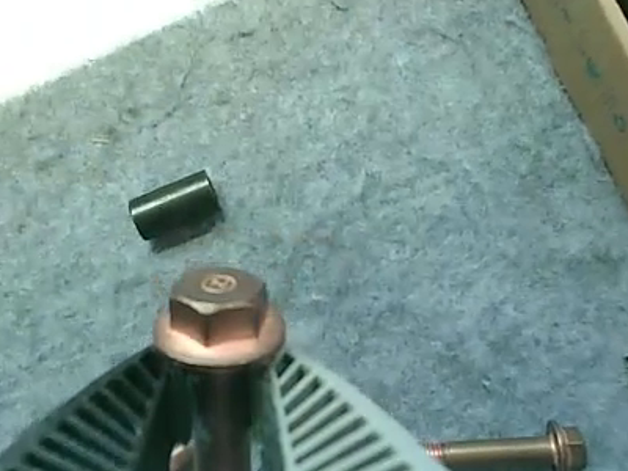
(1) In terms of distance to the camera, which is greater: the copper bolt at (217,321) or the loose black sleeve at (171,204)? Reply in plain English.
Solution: The loose black sleeve.
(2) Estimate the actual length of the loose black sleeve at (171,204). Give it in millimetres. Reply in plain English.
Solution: Around 35 millimeters long.
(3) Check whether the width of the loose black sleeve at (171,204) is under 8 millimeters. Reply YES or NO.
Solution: NO
